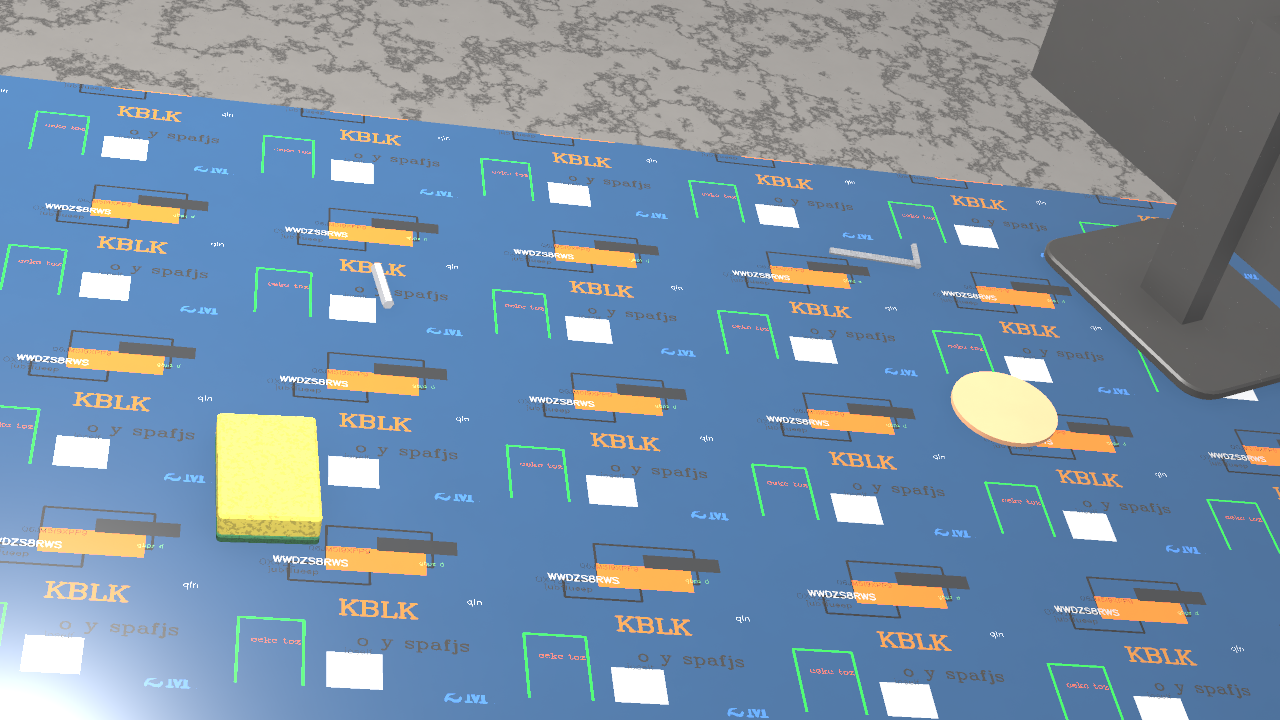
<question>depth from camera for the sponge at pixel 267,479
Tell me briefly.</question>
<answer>About 139 cm.</answer>
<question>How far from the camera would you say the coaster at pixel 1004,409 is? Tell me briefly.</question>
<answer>Maybe 165 cm.</answer>
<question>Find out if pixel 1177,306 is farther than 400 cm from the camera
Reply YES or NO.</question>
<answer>NO</answer>
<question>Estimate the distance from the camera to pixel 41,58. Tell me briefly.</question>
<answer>332 cm, roughly.</answer>
